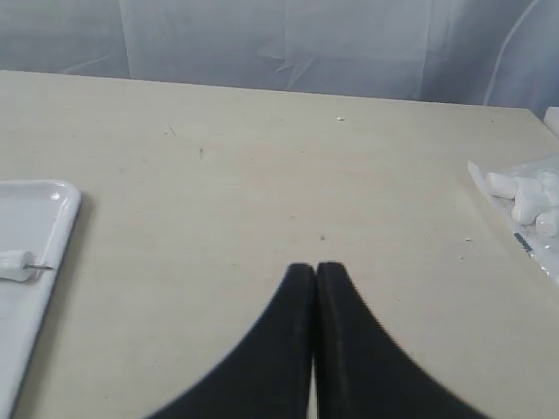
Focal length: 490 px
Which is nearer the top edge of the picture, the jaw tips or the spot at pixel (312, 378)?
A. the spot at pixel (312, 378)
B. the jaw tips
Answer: B
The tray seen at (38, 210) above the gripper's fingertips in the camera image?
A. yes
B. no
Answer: A
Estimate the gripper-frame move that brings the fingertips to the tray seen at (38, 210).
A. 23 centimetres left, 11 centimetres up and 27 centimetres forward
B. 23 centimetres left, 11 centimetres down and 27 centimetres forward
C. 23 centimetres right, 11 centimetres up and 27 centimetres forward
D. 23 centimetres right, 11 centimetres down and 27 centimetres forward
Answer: B
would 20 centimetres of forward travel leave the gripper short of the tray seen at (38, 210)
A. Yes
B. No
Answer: A
